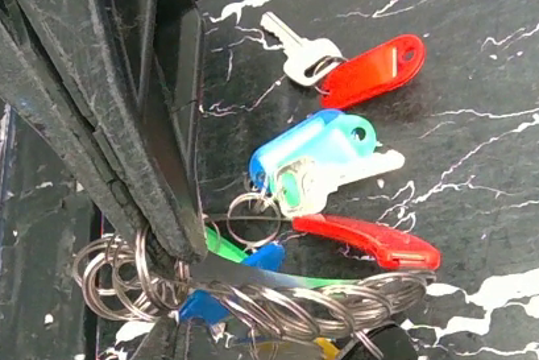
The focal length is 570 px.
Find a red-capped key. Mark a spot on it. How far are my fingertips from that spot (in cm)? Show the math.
Where the fingertips would meet: pixel (179, 329), depth ≈ 14.9 cm
Red-capped key: pixel (381, 70), depth ≈ 23.0 cm
Ahead = object depth - fingertip depth = 23.0 - 14.9 = 8.1 cm
Right of the fingertips ≈ 7.7 cm
Down from the fingertips ≈ -9.5 cm
Total distance = √(ahead² + right² + down²) = √(8.1² + 7.7² + (-9.5)²) = 14.7 cm
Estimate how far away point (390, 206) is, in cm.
22.7
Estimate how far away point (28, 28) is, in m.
0.12
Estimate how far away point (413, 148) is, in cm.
22.9
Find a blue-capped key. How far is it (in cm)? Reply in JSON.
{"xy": [202, 307], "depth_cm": 14.6}
